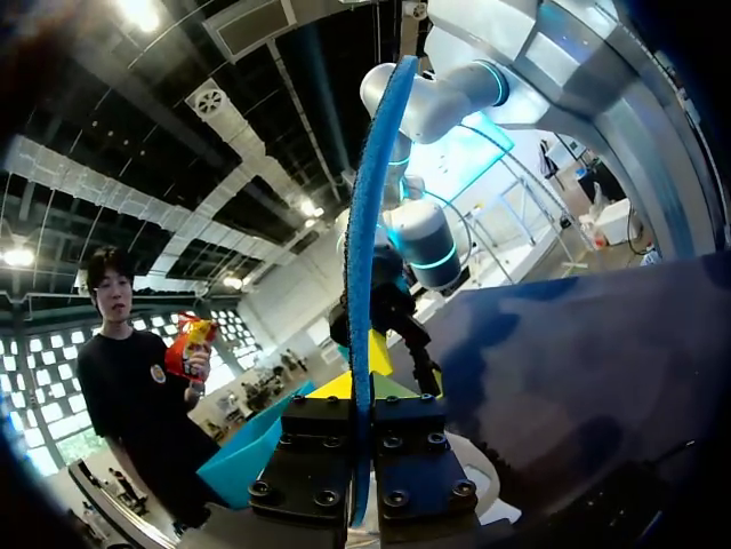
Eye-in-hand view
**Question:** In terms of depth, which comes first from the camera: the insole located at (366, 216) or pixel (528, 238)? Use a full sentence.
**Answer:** Between the insole located at (366, 216) and pixel (528, 238), the lens is nearest to the insole located at (366, 216).

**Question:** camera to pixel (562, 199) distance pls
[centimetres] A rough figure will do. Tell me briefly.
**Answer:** The camera's distance to pixel (562, 199) comes out to 206 centimeters.

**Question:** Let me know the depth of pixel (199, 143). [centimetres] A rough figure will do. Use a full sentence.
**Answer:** From the viewpoint of this photo, pixel (199, 143) is 352 centimeters away.

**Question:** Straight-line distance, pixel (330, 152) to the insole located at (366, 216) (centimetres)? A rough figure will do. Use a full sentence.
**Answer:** The insole located at (366, 216) lies at a distance from pixel (330, 152) of about 732 centimeters.

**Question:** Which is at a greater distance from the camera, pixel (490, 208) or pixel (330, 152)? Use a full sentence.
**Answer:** Comparing pixel (490, 208) with pixel (330, 152), the object at greater depth is pixel (330, 152).

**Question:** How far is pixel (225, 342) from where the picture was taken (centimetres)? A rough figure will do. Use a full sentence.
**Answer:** From the viewpoint of this photo, pixel (225, 342) is 753 centimeters away.

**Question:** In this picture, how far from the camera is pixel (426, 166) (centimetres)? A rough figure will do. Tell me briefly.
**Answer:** In camera coordinates, pixel (426, 166) has a depth of 182 centimeters.

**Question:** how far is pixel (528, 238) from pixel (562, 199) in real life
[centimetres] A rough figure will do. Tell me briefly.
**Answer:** The distance of pixel (562, 199) from pixel (528, 238) is about 75 centimeters.

